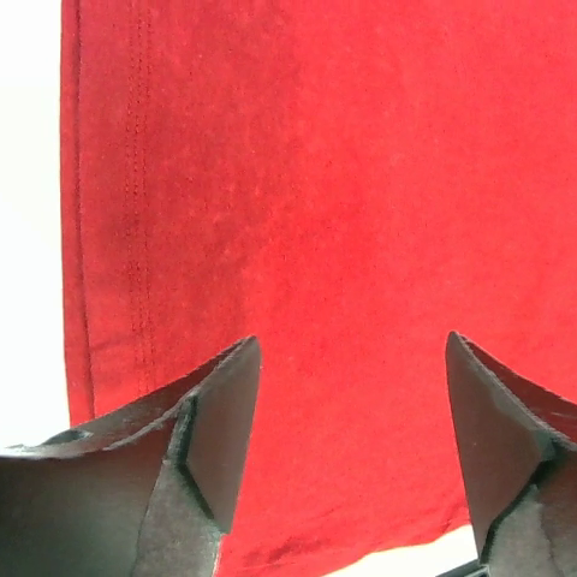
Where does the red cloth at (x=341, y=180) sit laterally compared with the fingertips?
left by 0.5 centimeters
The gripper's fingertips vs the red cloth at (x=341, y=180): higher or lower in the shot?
lower
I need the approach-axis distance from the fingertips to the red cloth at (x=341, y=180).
approx. 10.8 centimeters
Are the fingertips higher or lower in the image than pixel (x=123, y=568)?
higher
